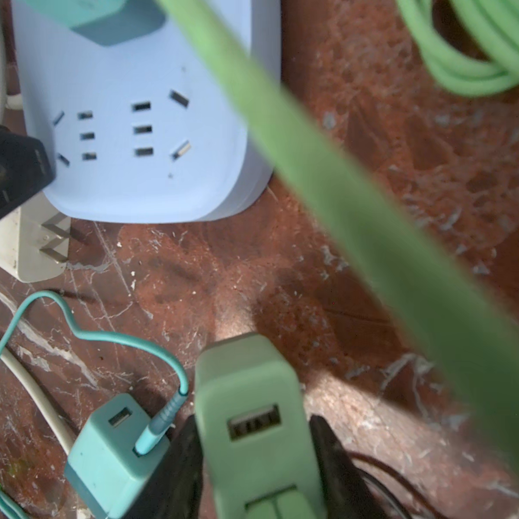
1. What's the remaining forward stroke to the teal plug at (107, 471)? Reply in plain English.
In the gripper's forward direction, the gap from the tips to the teal plug at (107, 471) measures 0.8 in.
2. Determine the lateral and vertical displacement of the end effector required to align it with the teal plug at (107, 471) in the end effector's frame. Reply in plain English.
In the gripper frame, pointing the fingers straight at the teal plug at (107, 471) calls for a shift of 2.6 in left and 2.3 in down.
